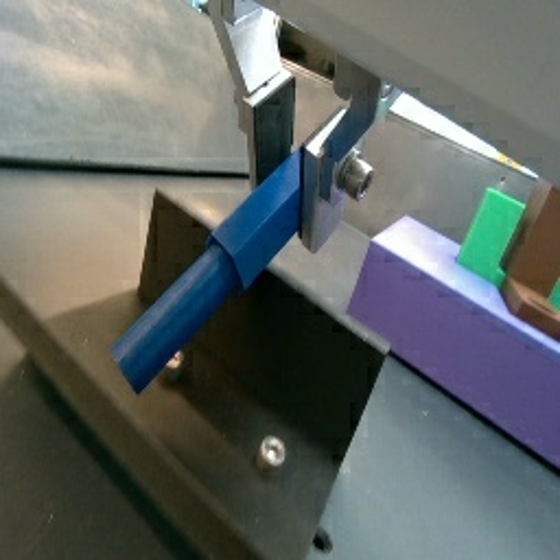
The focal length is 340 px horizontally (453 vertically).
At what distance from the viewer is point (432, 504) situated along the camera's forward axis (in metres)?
0.153

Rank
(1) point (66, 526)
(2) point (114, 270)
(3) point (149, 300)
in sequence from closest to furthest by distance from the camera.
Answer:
1. (1) point (66, 526)
2. (3) point (149, 300)
3. (2) point (114, 270)

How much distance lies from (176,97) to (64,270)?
11.33 inches

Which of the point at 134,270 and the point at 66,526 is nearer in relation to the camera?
the point at 66,526

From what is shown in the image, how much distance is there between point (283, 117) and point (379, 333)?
6.14 inches

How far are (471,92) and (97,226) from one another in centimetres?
22.9

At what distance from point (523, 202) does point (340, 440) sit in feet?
1.542

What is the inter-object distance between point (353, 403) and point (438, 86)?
0.310 ft

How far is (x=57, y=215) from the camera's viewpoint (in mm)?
220

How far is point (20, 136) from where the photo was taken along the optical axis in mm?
248

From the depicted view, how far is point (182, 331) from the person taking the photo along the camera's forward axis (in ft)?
0.370

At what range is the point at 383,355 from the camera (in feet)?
0.414

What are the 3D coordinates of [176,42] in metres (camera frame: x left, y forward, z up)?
(0.128, 0.444, 0.233)

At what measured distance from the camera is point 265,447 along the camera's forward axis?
0.123 m

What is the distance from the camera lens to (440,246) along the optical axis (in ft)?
1.152

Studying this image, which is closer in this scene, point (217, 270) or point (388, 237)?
point (217, 270)

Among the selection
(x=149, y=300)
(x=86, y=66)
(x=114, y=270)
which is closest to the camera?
(x=149, y=300)

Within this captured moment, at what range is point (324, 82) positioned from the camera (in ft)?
1.827

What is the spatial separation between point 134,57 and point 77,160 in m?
0.139

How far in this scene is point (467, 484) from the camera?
17.2cm

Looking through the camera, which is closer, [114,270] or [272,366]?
[272,366]

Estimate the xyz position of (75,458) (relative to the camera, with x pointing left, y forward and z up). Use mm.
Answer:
(63, 107, -42)

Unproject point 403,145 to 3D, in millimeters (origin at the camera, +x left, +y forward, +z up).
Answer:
(-196, 514, 152)
